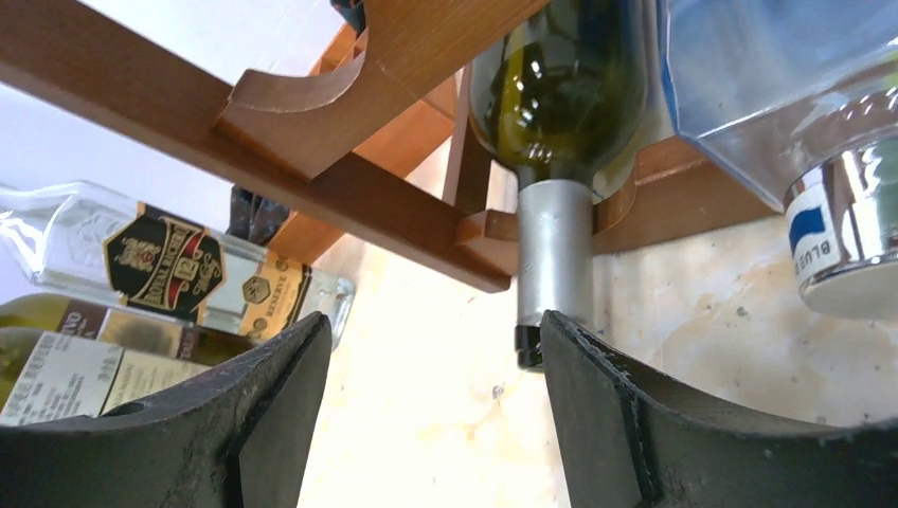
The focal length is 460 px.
(1) To get rid of the blue bottle at 780,68 with a single half-width crop, which side should I cut away, left or right?
A: right
B: left
Solution: A: right
(2) To make the wine bottle at 70,376 as far from the camera as the blue bottle at 780,68, which way would the wine bottle at 70,376 need to move, away from the camera or toward the camera?
A: toward the camera
B: away from the camera
Solution: A: toward the camera
(3) Measuring each object's horizontal distance from the right edge of the image, which is closer, the wine bottle at 70,376 or the blue bottle at 780,68?
A: the wine bottle
B: the blue bottle
Solution: B: the blue bottle
(4) If the photo were rotated 90 degrees clockwise, which would be further right: the blue bottle at 780,68 or the wine bottle at 70,376?
A: the wine bottle
B: the blue bottle
Solution: B: the blue bottle
